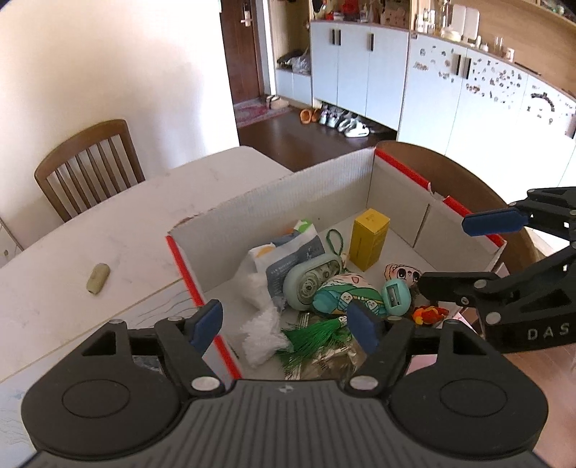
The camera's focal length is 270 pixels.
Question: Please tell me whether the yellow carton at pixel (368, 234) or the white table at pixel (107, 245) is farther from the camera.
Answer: the white table

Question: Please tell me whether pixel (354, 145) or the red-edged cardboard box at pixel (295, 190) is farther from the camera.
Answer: pixel (354, 145)

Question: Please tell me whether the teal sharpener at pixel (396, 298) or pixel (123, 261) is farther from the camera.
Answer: pixel (123, 261)

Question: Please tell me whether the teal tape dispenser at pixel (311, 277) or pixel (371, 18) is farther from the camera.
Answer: pixel (371, 18)

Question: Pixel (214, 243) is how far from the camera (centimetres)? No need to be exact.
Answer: 29 centimetres

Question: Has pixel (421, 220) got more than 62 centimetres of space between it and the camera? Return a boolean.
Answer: false

